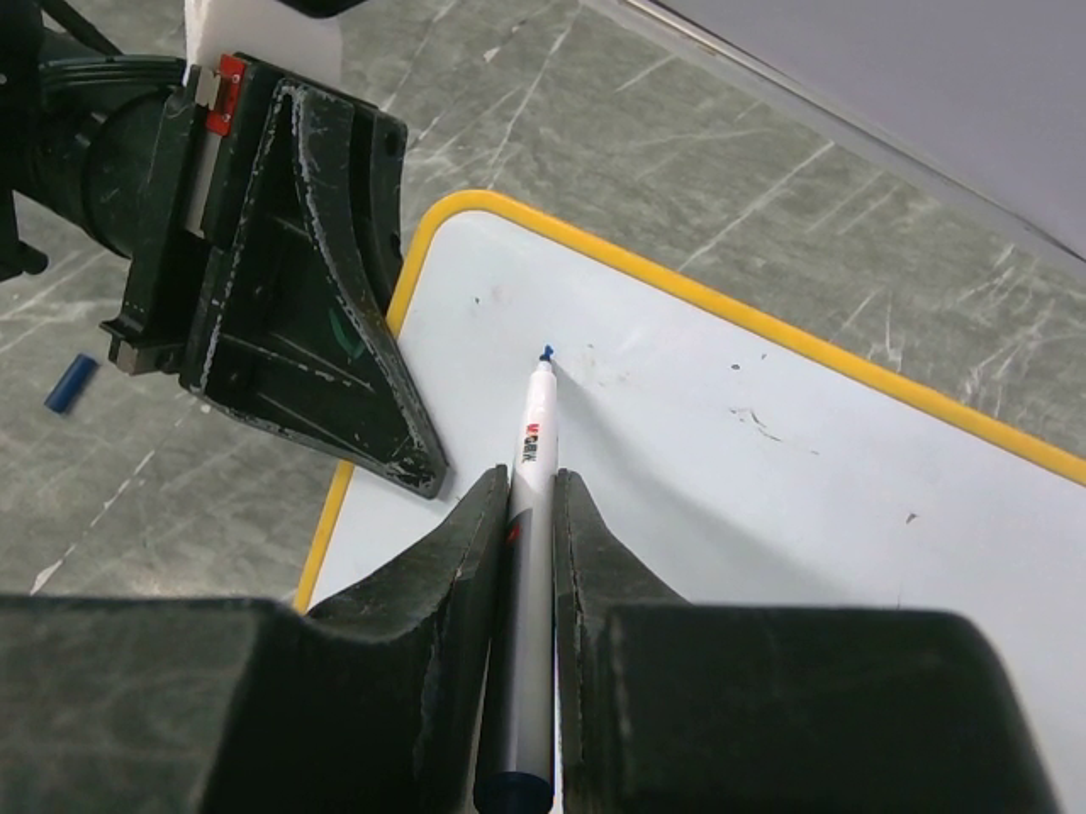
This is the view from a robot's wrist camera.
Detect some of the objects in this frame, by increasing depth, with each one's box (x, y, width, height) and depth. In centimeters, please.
1. whiteboard with yellow edge: [299, 192, 787, 619], 18.9 cm
2. blue marker cap: [44, 354, 54, 60], 44.9 cm

